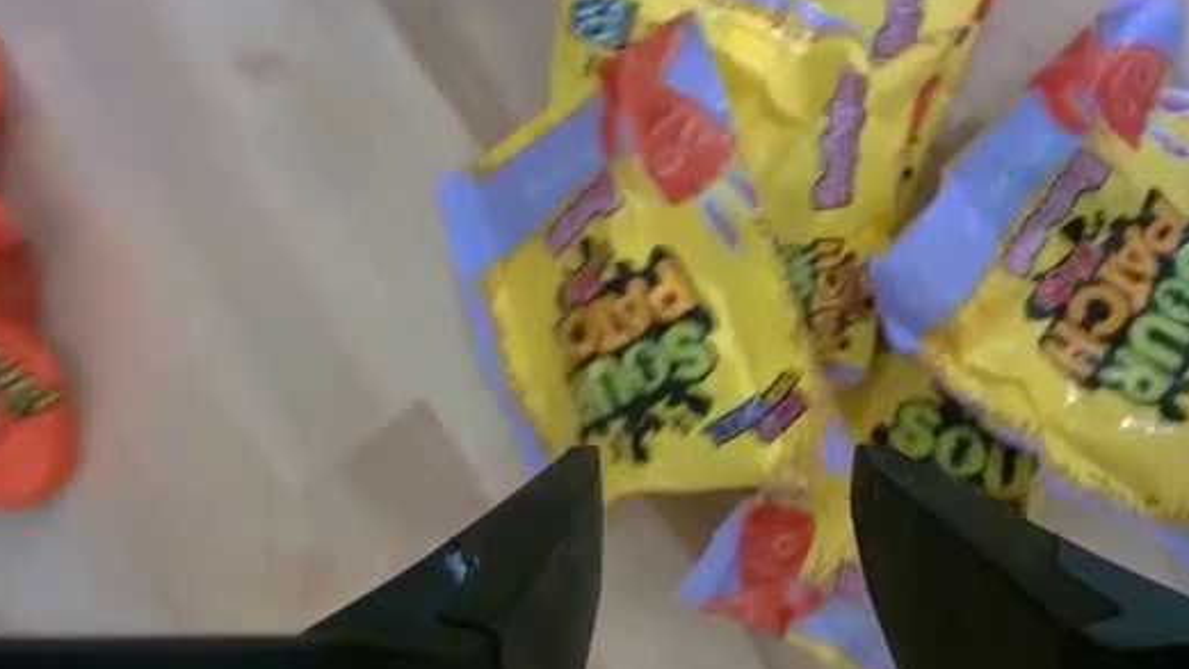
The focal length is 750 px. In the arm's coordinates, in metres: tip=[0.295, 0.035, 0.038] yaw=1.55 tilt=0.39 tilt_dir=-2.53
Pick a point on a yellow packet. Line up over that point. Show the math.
Yellow packet: at (1133, 295)
Where the gripper would land: (769, 456)
Gap right in the image ≈ 0.061 m
Gap up in the image ≈ 0.028 m
Image right, in the arm's axes = (cos(yaw), sin(yaw)) = (cos(1.55), sin(1.55)) = (0.021, 1.000)
Image up, in the arm's axes = (-sin(yaw), cos(yaw)) = (-1.000, 0.021)
Move = gap right × image right + gap up × image up = 0.061 × (0.021, 1.000) + 0.028 × (-1.000, 0.021) = (-0.027, 0.062) m
Target = tip + move = (0.295, 0.035) + (-0.027, 0.062) = (0.268, 0.097) m
Distance to move = √((-0.027)² + 0.062²) = 0.068 m
Already lined up (within 0.02 m)? 0.068 ≥ 0.02, so no
